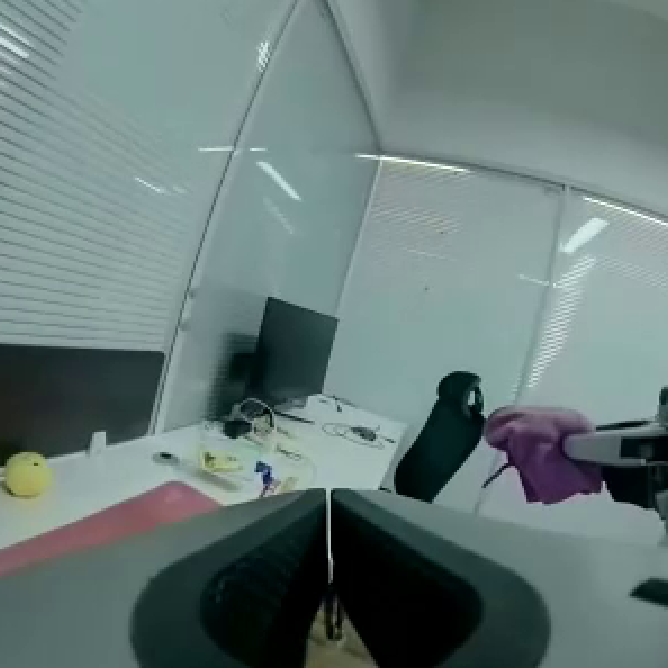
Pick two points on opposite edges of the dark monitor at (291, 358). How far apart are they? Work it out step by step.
Physical size ≈ 35.7 cm
Opposite edges: (281, 403), (303, 309)
Size in the image = √((303 − 281)² + (403 − 309)²) = 97 px
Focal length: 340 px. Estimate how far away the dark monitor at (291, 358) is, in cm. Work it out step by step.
Distance = focal length × physical size / size in the image = 340 × 35.7 / 97 = 125.1 cm
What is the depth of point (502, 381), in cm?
174.4
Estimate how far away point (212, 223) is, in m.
0.879
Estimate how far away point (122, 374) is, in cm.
69.0
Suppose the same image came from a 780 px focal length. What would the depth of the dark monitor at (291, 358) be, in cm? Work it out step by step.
Distance = focal length × physical size / size in the image = 780 × 35.7 / 97 = 287.1 cm
